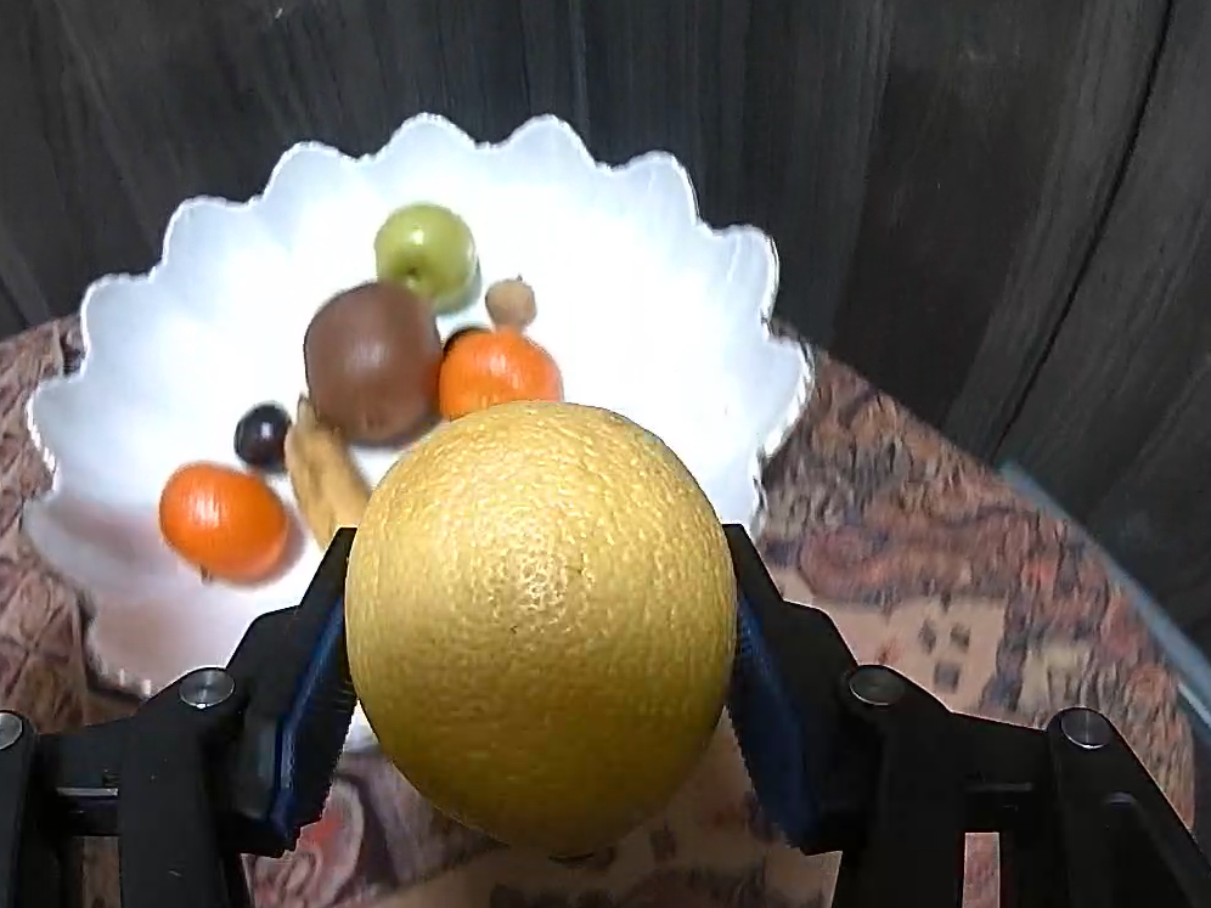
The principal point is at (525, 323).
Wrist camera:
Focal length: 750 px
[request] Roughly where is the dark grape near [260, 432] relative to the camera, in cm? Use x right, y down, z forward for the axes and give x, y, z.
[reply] -10.8, 3.4, 27.9
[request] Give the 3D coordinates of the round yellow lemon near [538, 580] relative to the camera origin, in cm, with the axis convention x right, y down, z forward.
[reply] 0.0, 2.5, 7.7
